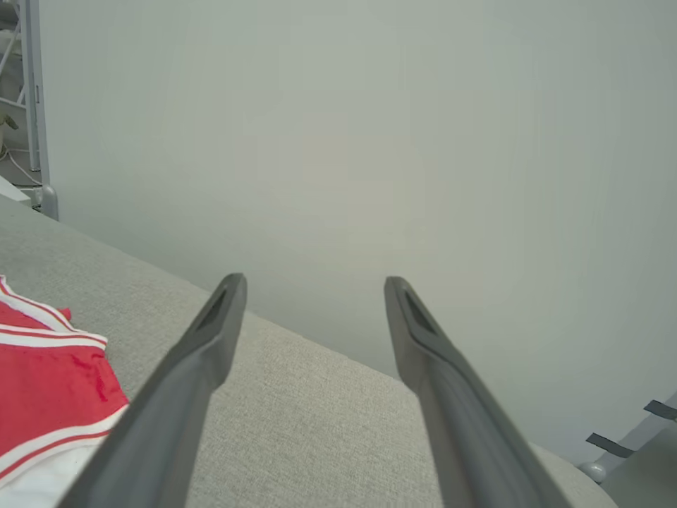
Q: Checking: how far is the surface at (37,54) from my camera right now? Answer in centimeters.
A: about 58.9 centimeters
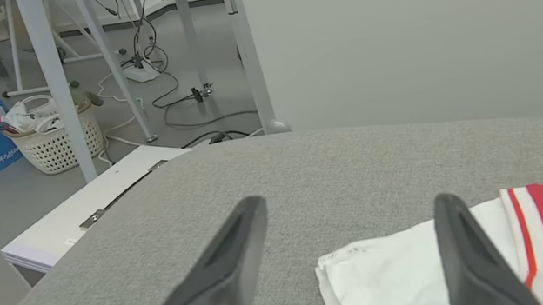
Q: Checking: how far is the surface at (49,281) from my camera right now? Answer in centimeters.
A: about 33.3 centimeters
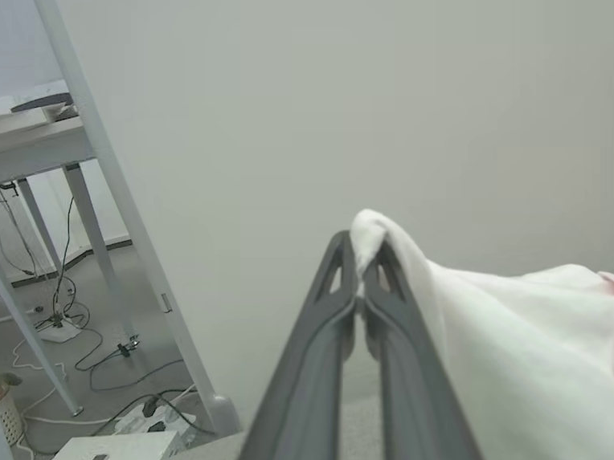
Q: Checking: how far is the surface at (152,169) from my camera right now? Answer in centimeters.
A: about 57.8 centimeters
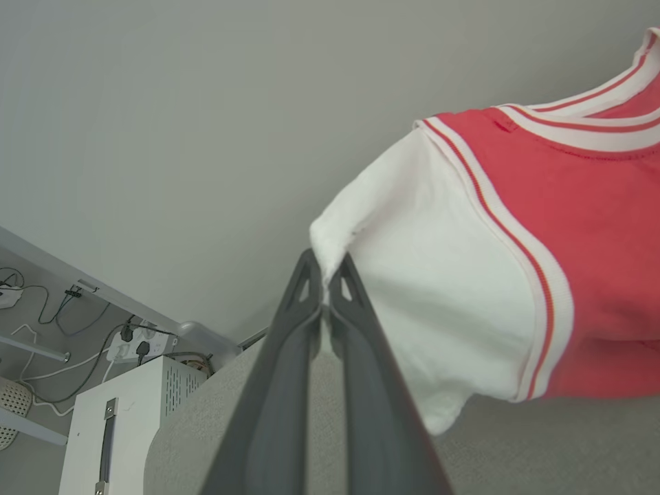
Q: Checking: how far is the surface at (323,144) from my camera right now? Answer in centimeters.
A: about 49.0 centimeters
